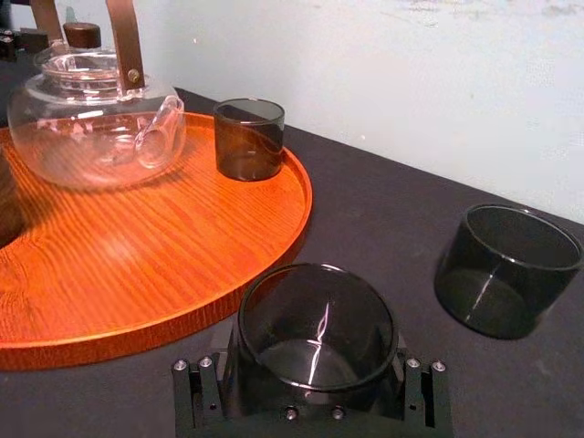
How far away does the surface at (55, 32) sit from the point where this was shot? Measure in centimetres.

Roughly 31.8 centimetres.

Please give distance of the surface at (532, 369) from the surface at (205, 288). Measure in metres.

Roughly 0.198 metres.

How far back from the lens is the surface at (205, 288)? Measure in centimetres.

About 22.8 centimetres.

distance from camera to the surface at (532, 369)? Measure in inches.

Somewhere near 8.0 inches.

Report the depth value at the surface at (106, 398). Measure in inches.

It's about 6.7 inches away.

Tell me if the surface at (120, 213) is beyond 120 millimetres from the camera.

Yes

